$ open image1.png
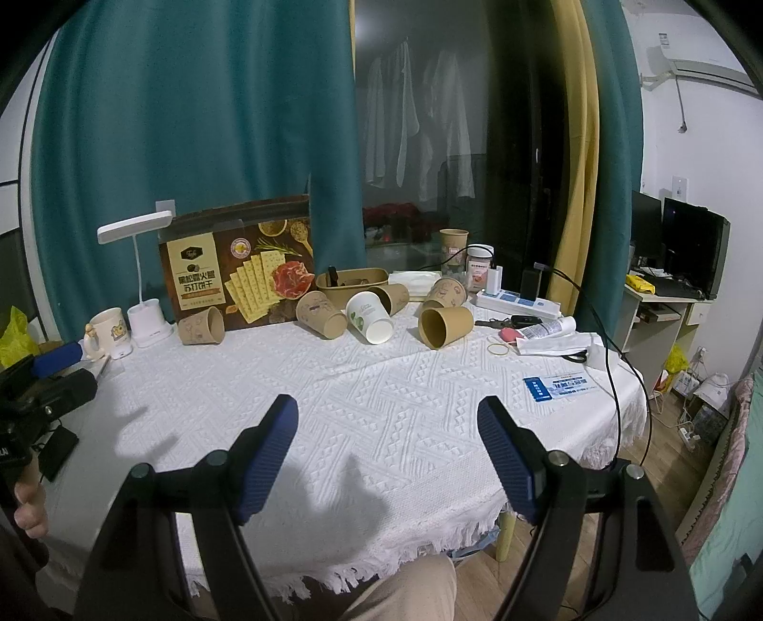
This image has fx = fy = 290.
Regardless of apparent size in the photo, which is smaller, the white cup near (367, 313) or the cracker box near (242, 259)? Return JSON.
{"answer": "white cup"}
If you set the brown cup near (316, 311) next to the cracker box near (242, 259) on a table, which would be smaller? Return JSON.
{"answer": "brown cup"}
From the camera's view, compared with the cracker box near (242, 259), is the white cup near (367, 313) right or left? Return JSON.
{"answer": "right"}
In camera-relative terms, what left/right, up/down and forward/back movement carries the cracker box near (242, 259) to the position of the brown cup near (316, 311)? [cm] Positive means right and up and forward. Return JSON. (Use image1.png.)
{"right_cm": 15.9, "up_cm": -10.5, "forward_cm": 0.6}
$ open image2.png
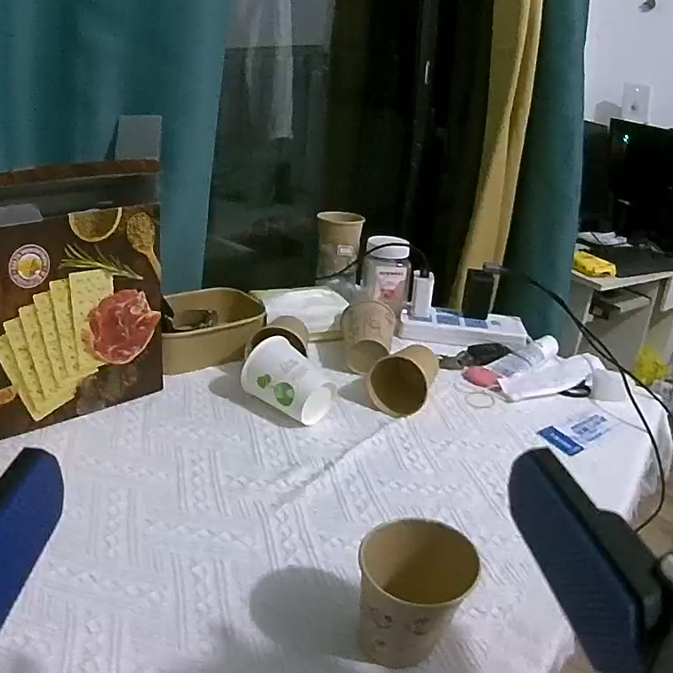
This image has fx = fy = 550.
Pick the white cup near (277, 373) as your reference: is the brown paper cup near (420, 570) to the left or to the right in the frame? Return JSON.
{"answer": "right"}
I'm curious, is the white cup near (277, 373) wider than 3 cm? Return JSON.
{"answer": true}
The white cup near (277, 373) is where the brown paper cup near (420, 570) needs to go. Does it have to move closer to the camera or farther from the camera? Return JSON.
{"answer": "farther"}
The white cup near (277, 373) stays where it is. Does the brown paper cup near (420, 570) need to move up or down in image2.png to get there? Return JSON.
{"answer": "up"}
